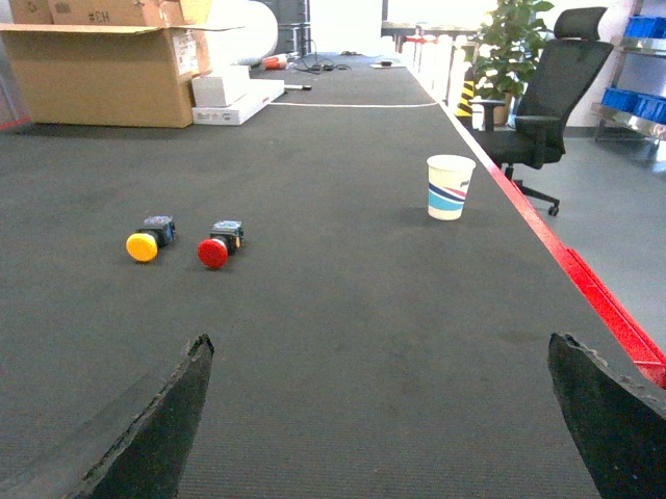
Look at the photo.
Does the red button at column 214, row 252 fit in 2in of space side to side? Yep.
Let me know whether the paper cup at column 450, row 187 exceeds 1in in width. Yep.
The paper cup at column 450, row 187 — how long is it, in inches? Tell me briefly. Approximately 4.2in.
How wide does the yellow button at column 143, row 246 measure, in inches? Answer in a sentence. I'd estimate 1.6in.
